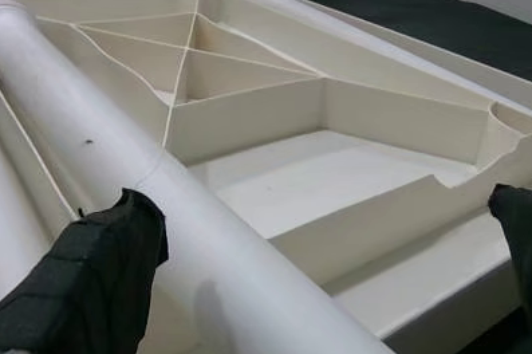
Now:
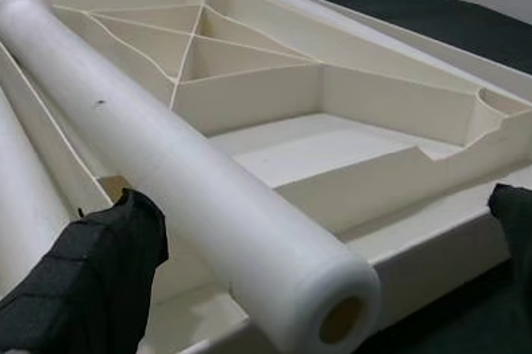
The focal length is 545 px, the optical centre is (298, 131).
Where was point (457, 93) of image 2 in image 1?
[468, 109]
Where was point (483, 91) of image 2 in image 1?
[495, 106]
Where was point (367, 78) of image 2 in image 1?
[372, 93]
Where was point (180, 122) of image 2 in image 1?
[177, 166]
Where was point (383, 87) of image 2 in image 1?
[390, 103]
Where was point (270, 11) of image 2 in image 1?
[266, 18]
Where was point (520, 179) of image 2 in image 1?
out of view
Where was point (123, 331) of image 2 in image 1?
on the gripper
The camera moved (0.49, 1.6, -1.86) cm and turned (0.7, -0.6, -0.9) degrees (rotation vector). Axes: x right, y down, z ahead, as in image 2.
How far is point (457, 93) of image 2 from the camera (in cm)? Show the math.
Match in image 1: (468, 109)
Lens distortion: small
With the camera's turn undone = (468, 109) rotated by (-0.7, 0.6, 0.9) degrees = (474, 118)
Parallax in y = 118 - 93 = 25 px
Pixels from centre = 118 - 131 = -13 px
Depth = (focal length * move down - pixels from centre * move ahead) / parallax = (545 * 1.6 - (-13) * (-1.86)) / 25 = (872 - 24.18) / 25 = 847.82 / 25 = 33.9 cm
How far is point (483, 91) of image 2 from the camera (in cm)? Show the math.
Match in image 1: (495, 106)
Lens distortion: small
With the camera's turn undone = (495, 106) rotated by (-0.7, 0.6, 0.9) degrees = (502, 116)
Parallax in y = 116 - 91 = 25 px
Pixels from centre = 116 - 131 = -15 px
Depth = (focal length * move down - pixels from centre * move ahead) / parallax = (545 * 1.6 - (-15) * (-1.86)) / 25 = (872 - 27.9) / 25 = 844.1 / 25 = 33.8 cm
